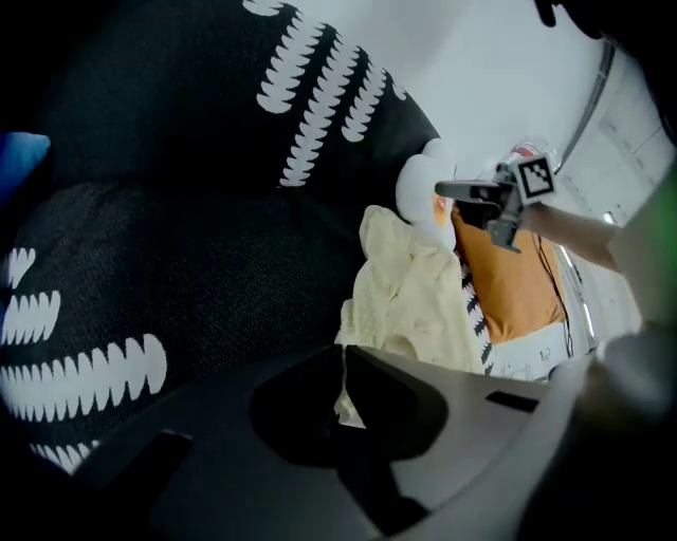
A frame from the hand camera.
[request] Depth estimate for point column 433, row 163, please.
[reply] 30.7 cm
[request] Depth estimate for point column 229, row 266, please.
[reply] 14.0 cm
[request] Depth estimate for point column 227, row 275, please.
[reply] 13.6 cm
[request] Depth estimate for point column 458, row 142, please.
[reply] 41.3 cm
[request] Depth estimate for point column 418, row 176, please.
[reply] 30.0 cm
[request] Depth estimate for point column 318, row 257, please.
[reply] 20.6 cm
